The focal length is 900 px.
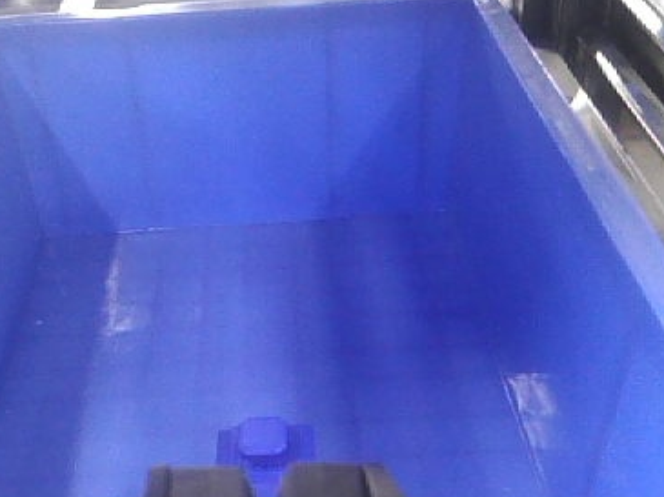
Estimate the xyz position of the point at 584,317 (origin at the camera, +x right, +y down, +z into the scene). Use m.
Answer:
(0.112, 0.031, 0.410)

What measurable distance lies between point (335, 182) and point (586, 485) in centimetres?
31.7

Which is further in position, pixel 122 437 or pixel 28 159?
pixel 28 159

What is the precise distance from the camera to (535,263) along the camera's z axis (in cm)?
48.0

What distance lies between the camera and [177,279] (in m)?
0.627

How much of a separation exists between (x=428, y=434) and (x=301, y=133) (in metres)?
0.245

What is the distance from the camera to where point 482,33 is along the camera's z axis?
56.6 centimetres

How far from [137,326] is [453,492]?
236 millimetres

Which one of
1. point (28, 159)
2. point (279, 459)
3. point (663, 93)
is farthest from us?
point (663, 93)

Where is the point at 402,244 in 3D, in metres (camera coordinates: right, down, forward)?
(0.051, -0.002, 0.655)

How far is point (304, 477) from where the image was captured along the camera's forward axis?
0.345ft

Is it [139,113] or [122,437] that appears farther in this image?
[139,113]

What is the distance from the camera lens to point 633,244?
37.1cm

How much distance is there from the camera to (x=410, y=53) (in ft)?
2.035

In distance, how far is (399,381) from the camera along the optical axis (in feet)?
1.778

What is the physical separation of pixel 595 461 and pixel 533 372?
0.302 feet

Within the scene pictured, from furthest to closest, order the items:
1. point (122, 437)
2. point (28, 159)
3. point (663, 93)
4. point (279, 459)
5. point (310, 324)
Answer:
1. point (663, 93)
2. point (28, 159)
3. point (310, 324)
4. point (122, 437)
5. point (279, 459)

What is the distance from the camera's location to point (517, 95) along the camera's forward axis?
0.500 meters

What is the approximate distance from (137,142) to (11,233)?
110mm

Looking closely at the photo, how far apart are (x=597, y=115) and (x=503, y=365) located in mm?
394

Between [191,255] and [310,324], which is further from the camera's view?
[191,255]

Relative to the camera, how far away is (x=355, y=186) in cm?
67.2

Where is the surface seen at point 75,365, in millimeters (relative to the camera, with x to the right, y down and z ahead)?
(-162, 74, 557)
